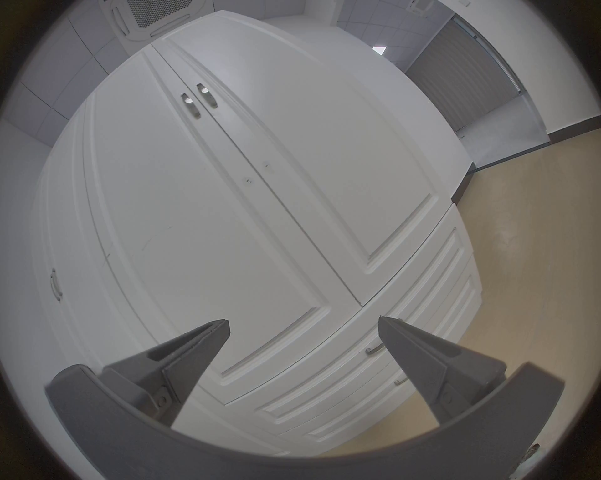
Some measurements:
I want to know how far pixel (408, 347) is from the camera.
Pixel (408, 347) sits about 5.9 centimeters away.
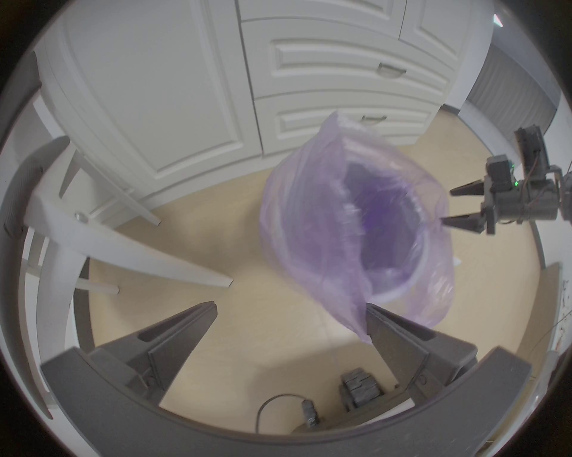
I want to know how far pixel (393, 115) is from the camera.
Pixel (393, 115) sits about 41.7 centimeters away.
